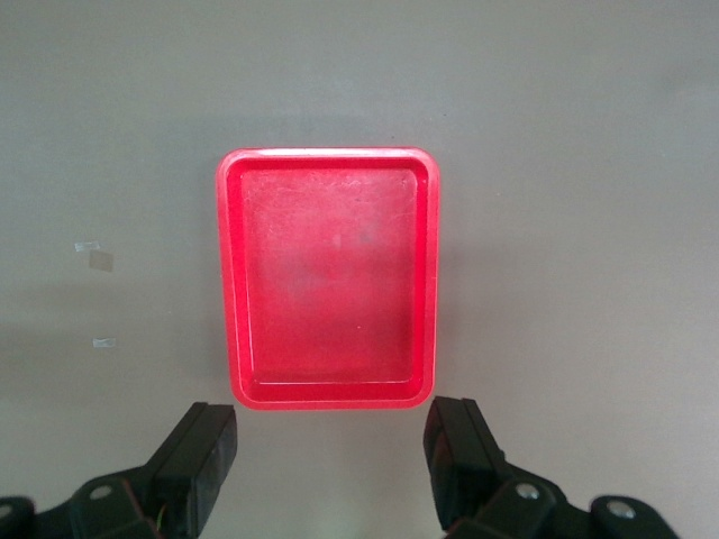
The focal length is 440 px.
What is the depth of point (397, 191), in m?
0.540
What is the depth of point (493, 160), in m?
0.536
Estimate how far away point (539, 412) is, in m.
0.609
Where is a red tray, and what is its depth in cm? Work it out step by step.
Position in the image: (328, 230)
Opposite edges: (328, 148), (328, 408)
Apparent size = 408 - 148 = 260 px
Real size: about 32.8 cm
Distance from the camera = focal length * real size / apparent size = 440 * 32.8 / 260 = 55.5 cm
